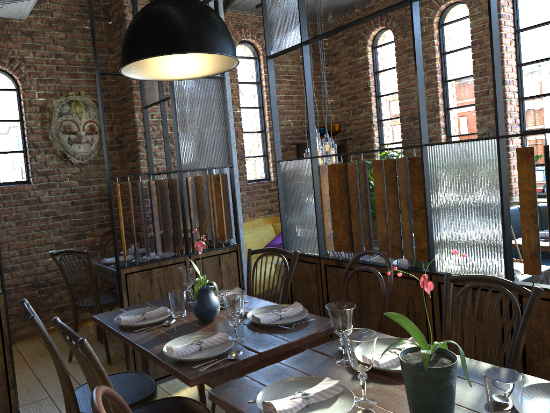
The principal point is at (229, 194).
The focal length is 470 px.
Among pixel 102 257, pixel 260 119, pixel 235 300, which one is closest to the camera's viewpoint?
pixel 235 300

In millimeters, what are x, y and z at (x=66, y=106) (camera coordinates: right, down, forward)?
(-1574, -845, 4544)

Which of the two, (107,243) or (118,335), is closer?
(118,335)

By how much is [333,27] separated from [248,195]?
2.66m

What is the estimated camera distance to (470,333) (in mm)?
2084

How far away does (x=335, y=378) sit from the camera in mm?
1452

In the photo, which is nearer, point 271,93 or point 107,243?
point 271,93

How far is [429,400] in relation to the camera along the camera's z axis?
3.74ft

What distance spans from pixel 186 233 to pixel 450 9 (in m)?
4.05

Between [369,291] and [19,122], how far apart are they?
11.7ft

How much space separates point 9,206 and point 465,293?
3799 millimetres

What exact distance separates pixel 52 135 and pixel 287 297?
2.98 metres

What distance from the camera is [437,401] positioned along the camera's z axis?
1.13 meters

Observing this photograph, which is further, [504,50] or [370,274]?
[504,50]

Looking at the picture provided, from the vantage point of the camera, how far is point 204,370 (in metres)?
1.61

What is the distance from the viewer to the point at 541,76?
4.69m

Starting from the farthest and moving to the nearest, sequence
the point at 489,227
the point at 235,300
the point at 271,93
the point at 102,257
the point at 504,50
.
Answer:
1. the point at 504,50
2. the point at 102,257
3. the point at 271,93
4. the point at 489,227
5. the point at 235,300

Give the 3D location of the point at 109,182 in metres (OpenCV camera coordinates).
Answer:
(-0.77, -0.08, 3.03)

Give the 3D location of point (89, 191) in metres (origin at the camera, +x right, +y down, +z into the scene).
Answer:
(-1.40, -0.03, 4.75)

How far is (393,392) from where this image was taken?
1336mm

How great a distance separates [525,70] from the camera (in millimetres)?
4795

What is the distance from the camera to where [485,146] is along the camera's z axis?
1968 millimetres

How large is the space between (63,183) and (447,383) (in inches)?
162
